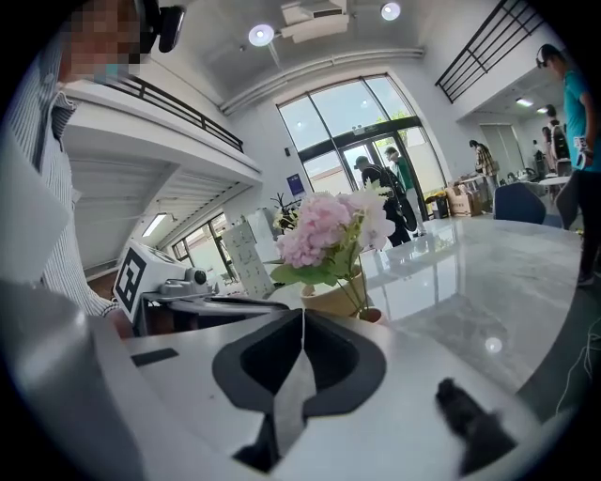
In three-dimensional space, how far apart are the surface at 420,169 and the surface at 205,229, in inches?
Somewhere around 277.3 inches.
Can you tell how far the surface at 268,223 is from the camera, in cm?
The surface at 268,223 sits about 317.0 centimeters away.
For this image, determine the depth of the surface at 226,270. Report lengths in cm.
The camera is 455.0 centimeters from the surface at 226,270.
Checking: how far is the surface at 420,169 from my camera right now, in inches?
That's 118.6 inches.
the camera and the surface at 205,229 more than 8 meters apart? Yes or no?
no
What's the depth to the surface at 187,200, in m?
The camera is 2.992 meters from the surface at 187,200.
